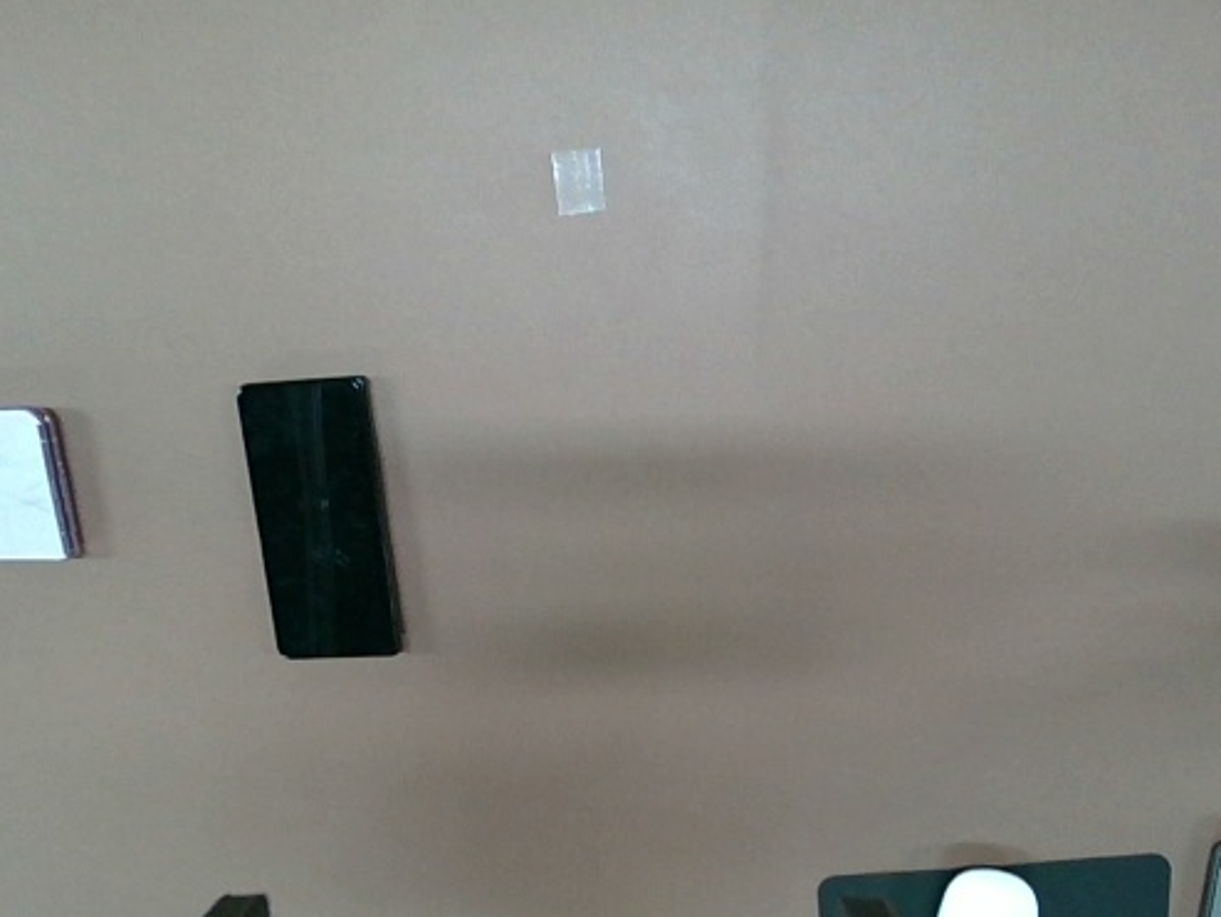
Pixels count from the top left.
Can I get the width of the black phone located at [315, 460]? 7.4 centimetres.
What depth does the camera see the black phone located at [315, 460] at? 51.8 centimetres.
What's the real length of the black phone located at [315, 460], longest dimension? 15.5 centimetres.
